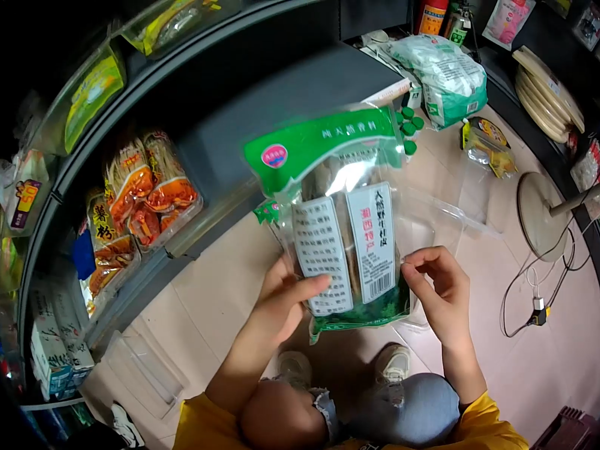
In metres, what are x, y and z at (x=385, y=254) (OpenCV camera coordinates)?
(0.078, 0.027, 0.199)

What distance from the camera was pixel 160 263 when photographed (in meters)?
0.542

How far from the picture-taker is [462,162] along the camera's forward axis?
26.24 inches

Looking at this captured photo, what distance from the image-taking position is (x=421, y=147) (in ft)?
2.326

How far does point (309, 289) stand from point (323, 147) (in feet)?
0.381

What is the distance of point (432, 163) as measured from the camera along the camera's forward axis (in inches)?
26.95

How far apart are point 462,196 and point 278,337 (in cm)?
72.9

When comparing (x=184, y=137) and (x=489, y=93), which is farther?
(x=489, y=93)

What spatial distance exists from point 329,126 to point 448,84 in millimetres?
710

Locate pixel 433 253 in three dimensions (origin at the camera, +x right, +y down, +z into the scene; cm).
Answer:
(12.9, 2.8, 19.7)

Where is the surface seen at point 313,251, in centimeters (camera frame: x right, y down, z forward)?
(1.1, 2.1, 18.8)

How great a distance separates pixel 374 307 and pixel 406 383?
0.138 metres

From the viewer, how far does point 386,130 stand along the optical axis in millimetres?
174

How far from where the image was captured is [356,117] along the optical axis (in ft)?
0.564

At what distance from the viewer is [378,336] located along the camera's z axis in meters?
0.552

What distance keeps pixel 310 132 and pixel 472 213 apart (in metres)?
0.706

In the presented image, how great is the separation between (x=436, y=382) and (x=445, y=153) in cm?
75.6

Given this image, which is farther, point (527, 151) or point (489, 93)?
point (489, 93)

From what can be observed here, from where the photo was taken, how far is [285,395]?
23.5cm

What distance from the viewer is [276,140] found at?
7.04 inches
